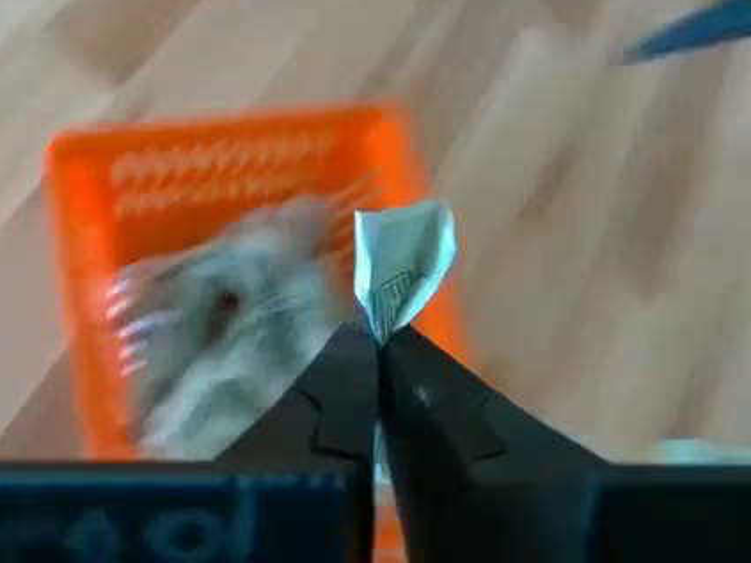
* **left-right and up-down from the gripper's centerline to the tray near <221, 151> (cm):** left 4.6, up 2.0
* **camera range to the tray near <221, 151> (cm):** 19.2
